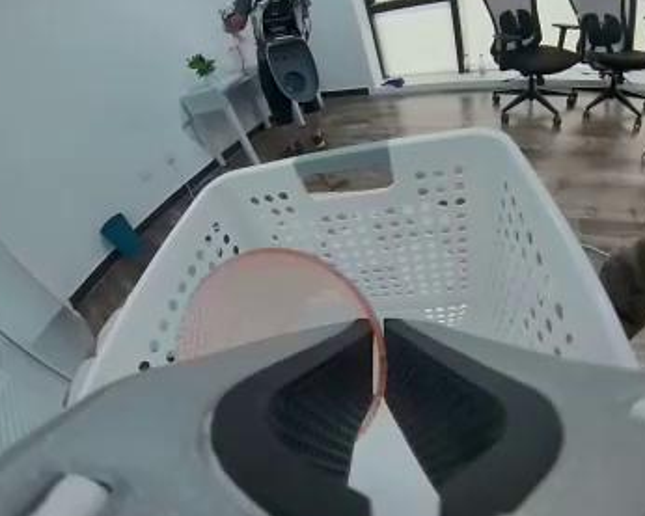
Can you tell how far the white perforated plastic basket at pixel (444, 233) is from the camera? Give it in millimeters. About 251 mm.
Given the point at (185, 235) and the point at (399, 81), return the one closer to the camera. It looks like the point at (185, 235) is nearer.
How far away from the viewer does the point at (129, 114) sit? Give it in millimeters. It's about 1863 mm away.
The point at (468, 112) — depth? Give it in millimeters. I'd say 1888 mm.
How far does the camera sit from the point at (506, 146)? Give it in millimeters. I'd say 151 mm.
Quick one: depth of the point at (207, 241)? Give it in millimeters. The point at (207, 241) sits about 253 mm away.
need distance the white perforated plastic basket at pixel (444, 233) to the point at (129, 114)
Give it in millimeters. It comes to 2520 mm.
